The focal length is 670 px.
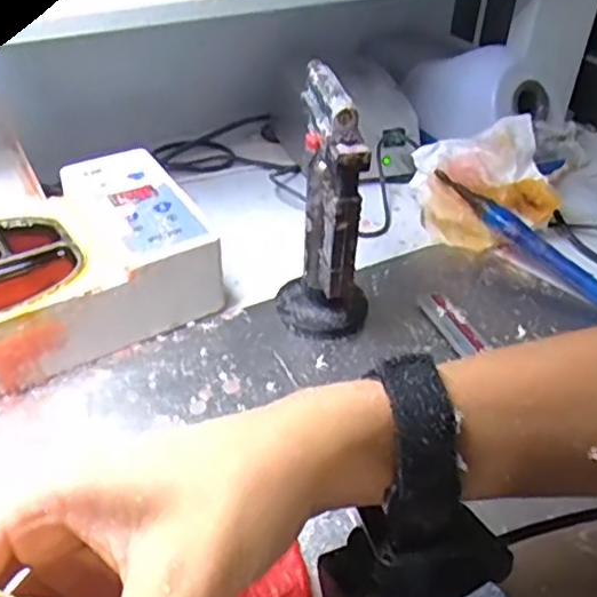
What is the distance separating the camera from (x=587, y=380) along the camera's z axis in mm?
240

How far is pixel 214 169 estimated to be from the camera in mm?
583

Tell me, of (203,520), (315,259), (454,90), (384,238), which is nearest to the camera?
(203,520)

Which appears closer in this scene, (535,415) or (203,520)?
(203,520)

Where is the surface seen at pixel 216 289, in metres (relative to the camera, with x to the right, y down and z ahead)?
(-0.052, -0.005, 0.426)

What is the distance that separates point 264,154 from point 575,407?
479 millimetres

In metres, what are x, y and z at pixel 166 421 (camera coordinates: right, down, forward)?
(-0.071, 0.066, 0.358)

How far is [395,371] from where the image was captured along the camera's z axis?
0.750 ft

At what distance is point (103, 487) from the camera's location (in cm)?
19.5

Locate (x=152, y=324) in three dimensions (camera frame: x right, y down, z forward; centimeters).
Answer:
(-8.9, 1.6, 41.0)

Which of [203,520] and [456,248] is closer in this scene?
[203,520]

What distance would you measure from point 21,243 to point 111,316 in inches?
3.02

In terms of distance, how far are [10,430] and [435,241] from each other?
1.075 feet

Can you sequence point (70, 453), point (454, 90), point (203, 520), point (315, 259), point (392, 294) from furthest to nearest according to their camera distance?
point (454, 90) > point (392, 294) > point (315, 259) > point (70, 453) > point (203, 520)

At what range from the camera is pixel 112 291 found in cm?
37.8

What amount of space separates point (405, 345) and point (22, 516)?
0.891 ft

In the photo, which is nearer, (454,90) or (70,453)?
(70,453)

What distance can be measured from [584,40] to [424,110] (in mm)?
199

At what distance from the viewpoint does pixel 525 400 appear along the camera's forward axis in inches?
9.32

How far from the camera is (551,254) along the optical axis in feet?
1.528

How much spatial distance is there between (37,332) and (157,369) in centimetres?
7.0

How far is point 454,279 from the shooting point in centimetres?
47.8

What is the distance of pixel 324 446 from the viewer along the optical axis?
0.712 feet
